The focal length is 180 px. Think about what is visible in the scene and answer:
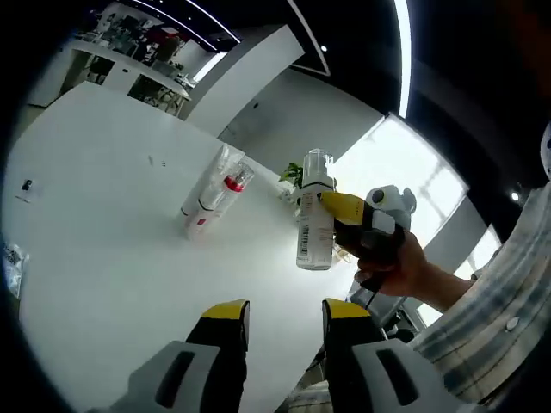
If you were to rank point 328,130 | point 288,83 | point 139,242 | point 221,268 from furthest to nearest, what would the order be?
point 288,83 > point 328,130 > point 221,268 > point 139,242

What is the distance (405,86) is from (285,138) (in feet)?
6.601

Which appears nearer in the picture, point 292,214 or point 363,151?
point 292,214

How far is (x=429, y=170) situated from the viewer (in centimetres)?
192.3

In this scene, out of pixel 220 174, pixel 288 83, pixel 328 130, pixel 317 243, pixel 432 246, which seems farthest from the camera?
pixel 288 83

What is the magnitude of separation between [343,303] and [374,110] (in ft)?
10.209

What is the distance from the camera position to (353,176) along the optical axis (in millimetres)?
2395

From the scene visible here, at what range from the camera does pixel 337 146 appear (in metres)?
2.466

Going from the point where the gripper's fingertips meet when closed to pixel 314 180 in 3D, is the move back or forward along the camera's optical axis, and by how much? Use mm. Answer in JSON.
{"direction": "forward", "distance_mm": 49}

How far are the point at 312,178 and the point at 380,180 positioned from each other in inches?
98.16

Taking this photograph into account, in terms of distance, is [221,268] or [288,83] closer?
[221,268]

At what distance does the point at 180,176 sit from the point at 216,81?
233.1cm

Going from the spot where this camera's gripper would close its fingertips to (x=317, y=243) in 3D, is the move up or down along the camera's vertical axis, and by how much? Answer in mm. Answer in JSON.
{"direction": "up", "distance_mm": 28}

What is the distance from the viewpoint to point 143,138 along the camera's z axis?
1.303ft

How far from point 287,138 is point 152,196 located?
2786 mm

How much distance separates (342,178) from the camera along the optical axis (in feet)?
8.062

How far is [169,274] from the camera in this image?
0.228 meters

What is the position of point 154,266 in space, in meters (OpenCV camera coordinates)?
(-0.192, 0.072, 0.215)

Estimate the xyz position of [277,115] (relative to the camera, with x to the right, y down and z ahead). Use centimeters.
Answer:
(-10.3, -181.5, 286.5)

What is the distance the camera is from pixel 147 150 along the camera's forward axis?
1.256ft

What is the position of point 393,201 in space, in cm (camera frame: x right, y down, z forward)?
(15.4, -2.3, 22.3)

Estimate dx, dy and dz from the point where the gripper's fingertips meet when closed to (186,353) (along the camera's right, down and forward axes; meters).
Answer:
(-0.036, 0.003, -0.075)

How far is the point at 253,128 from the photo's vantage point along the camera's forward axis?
3030 mm

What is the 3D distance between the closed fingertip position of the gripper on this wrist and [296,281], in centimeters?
40.7

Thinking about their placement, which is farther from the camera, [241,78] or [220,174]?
[241,78]

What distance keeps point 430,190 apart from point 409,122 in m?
1.110

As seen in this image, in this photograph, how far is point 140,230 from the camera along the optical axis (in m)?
0.232
